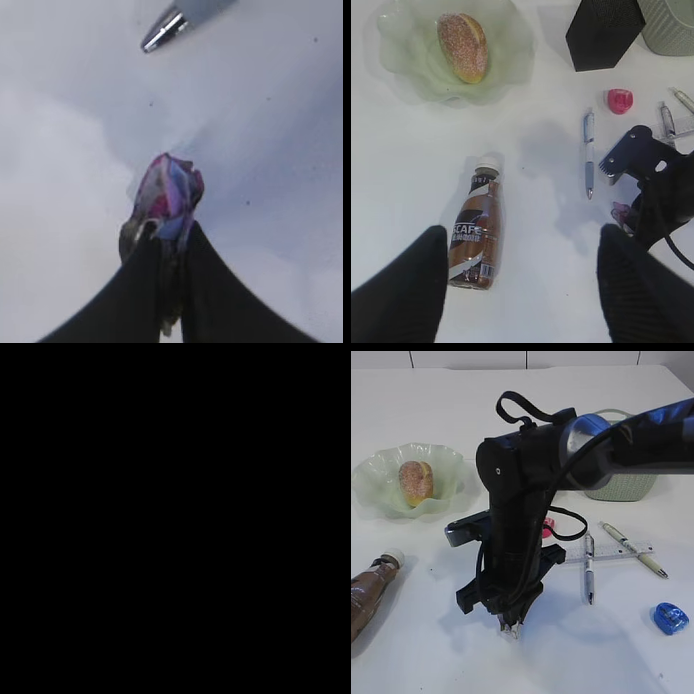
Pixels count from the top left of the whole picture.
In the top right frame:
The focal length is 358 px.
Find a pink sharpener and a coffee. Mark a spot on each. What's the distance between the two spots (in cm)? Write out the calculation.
Pink sharpener: at (619, 101), depth ≈ 56.9 cm
Coffee: at (476, 234), depth ≈ 41.9 cm
Difference across the image ≈ 27.4 cm
Depth difference = 56.9 − 41.9 = 15.0 cm
Straight-line distance = √(difference across the image² + depth difference²) = √(27.4² + 15.0²) = 31.2 cm
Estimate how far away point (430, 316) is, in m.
0.099
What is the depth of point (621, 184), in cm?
53.8
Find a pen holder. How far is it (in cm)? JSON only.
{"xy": [603, 25], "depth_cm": 49.5}
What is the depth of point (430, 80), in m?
0.538
